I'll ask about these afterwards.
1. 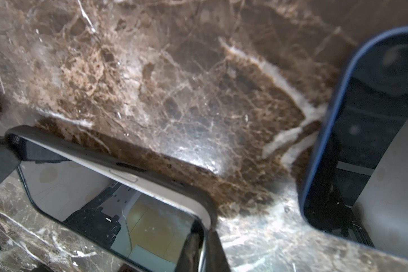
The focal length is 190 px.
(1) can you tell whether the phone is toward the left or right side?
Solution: right
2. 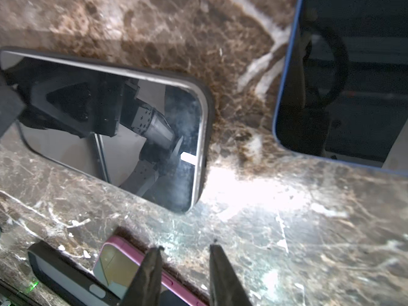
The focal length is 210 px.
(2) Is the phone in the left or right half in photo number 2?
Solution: left
